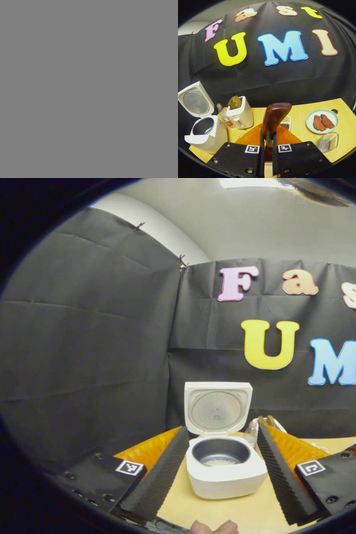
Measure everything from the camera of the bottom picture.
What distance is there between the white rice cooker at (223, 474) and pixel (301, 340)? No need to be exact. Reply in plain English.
Roughly 87cm.

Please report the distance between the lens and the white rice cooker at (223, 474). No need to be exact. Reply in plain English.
Around 30cm.

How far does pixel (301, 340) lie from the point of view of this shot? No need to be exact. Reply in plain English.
Around 70cm.

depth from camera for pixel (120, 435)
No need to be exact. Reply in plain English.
About 78cm from the camera.

